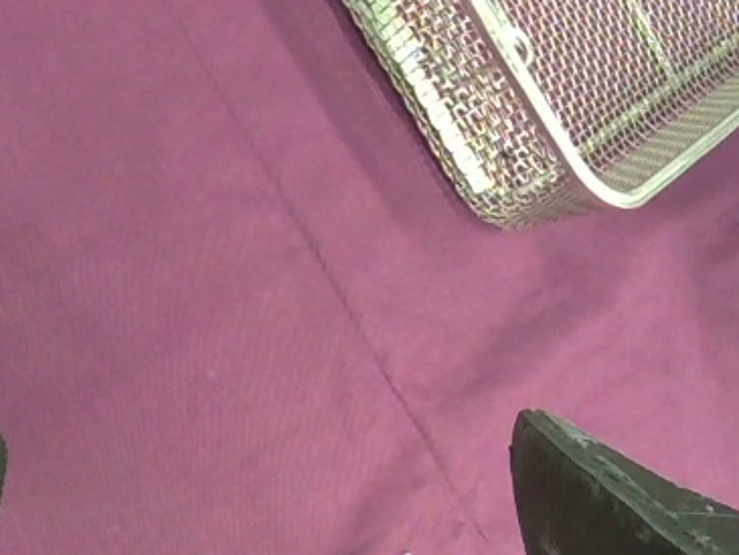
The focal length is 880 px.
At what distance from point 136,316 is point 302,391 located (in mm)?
68

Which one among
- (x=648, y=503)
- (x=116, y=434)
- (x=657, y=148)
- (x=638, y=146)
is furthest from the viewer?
(x=638, y=146)

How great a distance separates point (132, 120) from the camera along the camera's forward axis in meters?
0.309

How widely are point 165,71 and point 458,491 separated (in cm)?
19.6

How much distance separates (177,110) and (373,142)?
0.279ft

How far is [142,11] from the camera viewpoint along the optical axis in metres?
0.321

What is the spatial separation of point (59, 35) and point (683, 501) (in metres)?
0.268

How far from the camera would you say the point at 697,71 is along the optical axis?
0.489 meters

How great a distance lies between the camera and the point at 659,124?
462mm

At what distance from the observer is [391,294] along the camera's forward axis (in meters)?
0.352

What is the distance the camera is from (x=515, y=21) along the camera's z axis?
42.3 cm

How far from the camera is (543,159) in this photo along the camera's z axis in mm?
330

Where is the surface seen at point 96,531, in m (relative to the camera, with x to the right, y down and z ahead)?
(-0.088, 0.082, 0.268)

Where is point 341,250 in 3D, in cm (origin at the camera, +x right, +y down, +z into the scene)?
(-1.2, -1.0, 34.4)

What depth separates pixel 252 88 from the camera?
0.339 metres

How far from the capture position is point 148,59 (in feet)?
1.043

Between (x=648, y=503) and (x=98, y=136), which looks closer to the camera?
(x=648, y=503)

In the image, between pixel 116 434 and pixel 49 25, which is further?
pixel 49 25

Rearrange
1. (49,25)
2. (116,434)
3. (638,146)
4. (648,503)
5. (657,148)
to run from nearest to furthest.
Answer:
(648,503), (116,434), (49,25), (657,148), (638,146)

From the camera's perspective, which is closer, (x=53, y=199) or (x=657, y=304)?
(x=53, y=199)

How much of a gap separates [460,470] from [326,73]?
168 millimetres

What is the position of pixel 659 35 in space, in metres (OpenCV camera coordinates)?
(0.147, -0.124, 0.479)

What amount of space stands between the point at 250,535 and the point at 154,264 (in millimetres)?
100
